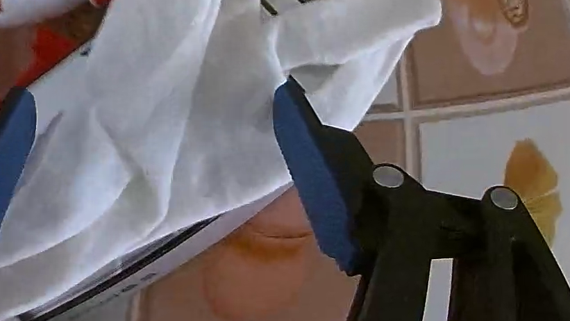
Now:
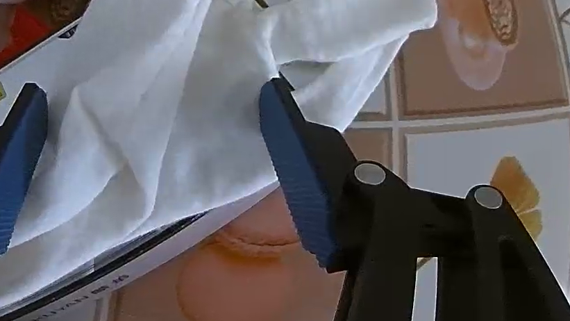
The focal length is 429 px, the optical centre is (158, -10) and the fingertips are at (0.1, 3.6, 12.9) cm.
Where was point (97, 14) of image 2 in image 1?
[109, 34]
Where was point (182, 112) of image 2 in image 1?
[192, 121]
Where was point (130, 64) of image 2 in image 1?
[142, 80]
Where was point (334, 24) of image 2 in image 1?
[338, 28]
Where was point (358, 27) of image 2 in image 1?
[362, 30]
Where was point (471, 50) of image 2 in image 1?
[481, 35]
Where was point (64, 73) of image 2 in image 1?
[82, 90]
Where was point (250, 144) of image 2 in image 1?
[262, 149]
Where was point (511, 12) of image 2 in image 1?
out of view
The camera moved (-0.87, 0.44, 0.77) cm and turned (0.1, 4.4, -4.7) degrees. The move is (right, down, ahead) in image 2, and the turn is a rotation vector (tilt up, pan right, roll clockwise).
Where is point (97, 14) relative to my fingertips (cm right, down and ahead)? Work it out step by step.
Match in image 1: (109, 34)
Lens distortion: small
With the camera's turn undone = (109, 34) rotated by (-0.1, -4.4, 4.7) degrees = (72, 30)
Parallax in x = 72 - 97 = -25 px
Pixels from centre = 72 - 158 = -86 px
Depth = (focal length * move right - pixels from centre * move ahead) / parallax = (429 * (-0.87) - (-86) * 0.77) / (-25) = (-373.23 - (-66.22)) / (-25) = -307.01 / (-25) = 12.3 cm
Right of the camera = (x - centre x) * depth / focal length = (97 - 158) * 12.3 / 429 = -1.7 cm
Down from the camera = (y - centre y) * depth / focal length = (14 - (-10)) * 12.3 / 429 = 0.7 cm
From the fingertips = (right, down, depth) - fingertips = (-1.7, 0.7, 12.3) - (0.1, 3.6, 12.9) = (-1.8, -2.9, -0.6) cm
Would closing now pinch that exact spot? no
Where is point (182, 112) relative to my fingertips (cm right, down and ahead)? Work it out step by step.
Match in image 1: (192, 121)
Lens distortion: small
With the camera's turn undone = (192, 121) rotated by (-0.1, -4.4, 4.7) degrees = (148, 123)
Parallax in x = 148 - 182 = -34 px
Pixels from centre = 148 - 158 = -10 px
Depth = (focal length * move right - pixels from centre * move ahead) / parallax = (429 * (-0.87) - (-10) * 0.77) / (-34) = (-373.23 - (-7.7)) / (-34) = -365.53 / (-34) = 10.8 cm
Right of the camera = (x - centre x) * depth / focal length = (182 - 158) * 10.8 / 429 = 0.6 cm
Down from the camera = (y - centre y) * depth / focal length = (112 - (-10)) * 10.8 / 429 = 3.1 cm
From the fingertips = (right, down, depth) - fingertips = (0.6, 3.1, 10.8) - (0.1, 3.6, 12.9) = (0.5, -0.5, -2.1) cm
Would closing now pinch that exact spot? maybe
